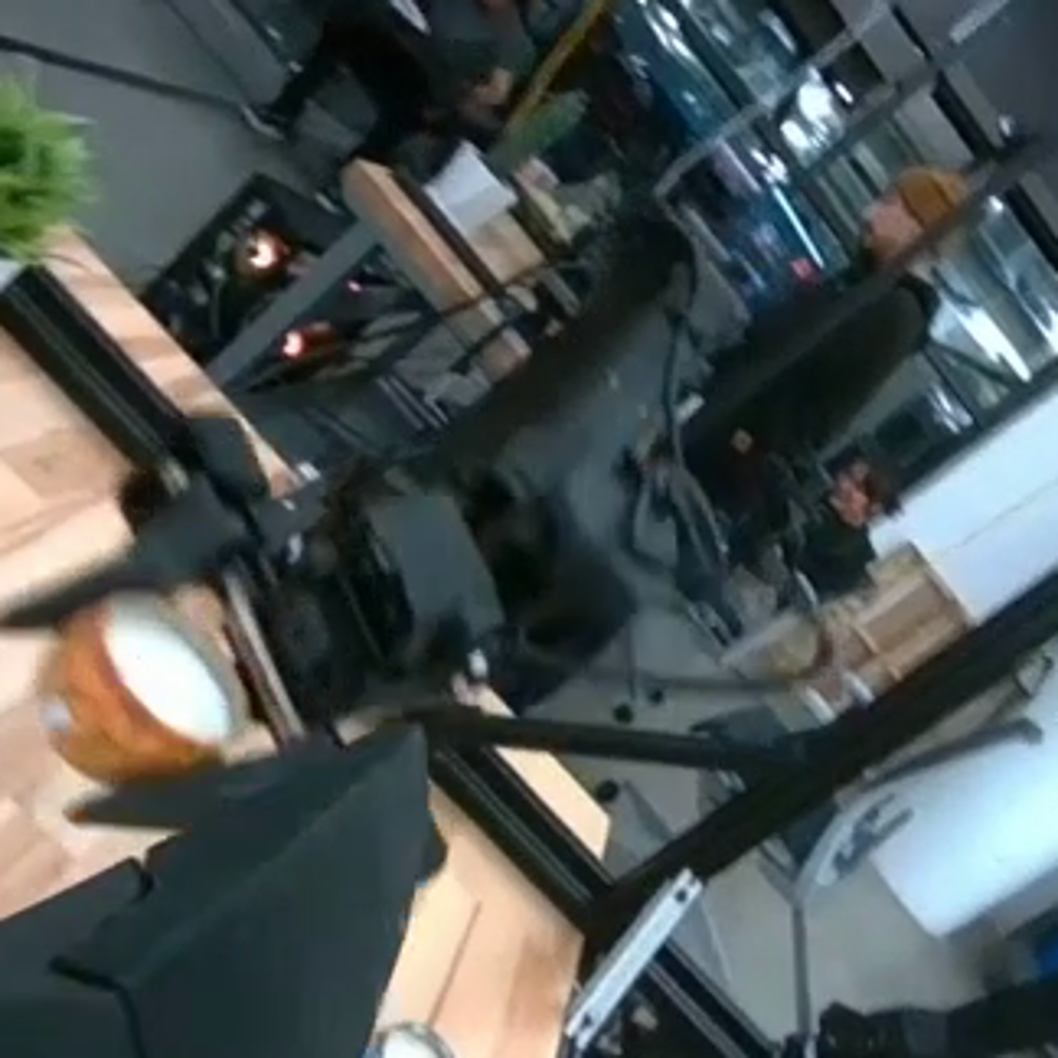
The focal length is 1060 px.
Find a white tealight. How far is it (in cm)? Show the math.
Position in the image: (158, 664)
Edge pixels: (117, 607), (217, 741)
Span in pixels = sqrt((217 - 117)^2 + (741 - 607)^2) = 167 px
Real span: about 5.6 cm
Distance = focal length * real span / span in pixels = 1060 * 5.6 / 167 = 35.5 cm
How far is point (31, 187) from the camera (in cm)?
60.3
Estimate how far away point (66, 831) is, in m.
0.501
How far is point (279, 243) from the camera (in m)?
2.269
